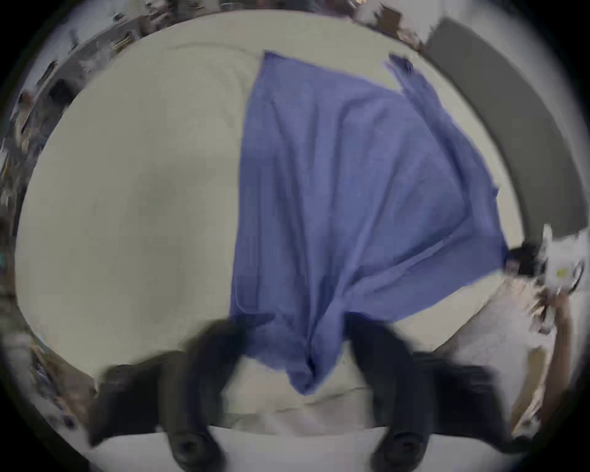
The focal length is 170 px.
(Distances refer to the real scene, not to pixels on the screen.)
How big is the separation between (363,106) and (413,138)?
0.268 feet

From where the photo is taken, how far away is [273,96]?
6.44 inches

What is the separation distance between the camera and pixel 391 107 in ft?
0.61

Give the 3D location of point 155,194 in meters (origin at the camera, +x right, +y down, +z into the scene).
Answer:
(-0.127, -0.039, 0.123)

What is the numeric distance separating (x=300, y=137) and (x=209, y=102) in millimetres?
124

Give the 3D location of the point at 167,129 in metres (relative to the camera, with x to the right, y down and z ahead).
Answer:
(-0.142, -0.120, 0.137)

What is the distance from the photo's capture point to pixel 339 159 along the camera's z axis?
160 mm

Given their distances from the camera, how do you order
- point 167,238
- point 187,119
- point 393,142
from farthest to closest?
point 393,142
point 187,119
point 167,238

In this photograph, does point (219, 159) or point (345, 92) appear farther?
point (345, 92)

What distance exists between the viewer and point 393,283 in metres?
0.16

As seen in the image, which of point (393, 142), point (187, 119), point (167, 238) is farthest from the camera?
point (393, 142)

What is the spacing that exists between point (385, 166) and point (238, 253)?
0.17 m

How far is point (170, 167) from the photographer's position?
0.13 m

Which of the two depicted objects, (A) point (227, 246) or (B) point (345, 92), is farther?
(B) point (345, 92)

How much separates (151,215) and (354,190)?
18.8 cm

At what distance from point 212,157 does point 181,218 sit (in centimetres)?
6.2

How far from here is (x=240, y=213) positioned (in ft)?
0.45

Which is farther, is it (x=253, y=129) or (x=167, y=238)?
(x=253, y=129)

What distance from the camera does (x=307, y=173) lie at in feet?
0.50

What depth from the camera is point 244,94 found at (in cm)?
16.1

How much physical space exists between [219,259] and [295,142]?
12.8cm

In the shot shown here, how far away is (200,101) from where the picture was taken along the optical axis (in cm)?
15.1

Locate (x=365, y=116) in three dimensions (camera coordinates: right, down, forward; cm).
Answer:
(8.9, -15.3, 17.6)
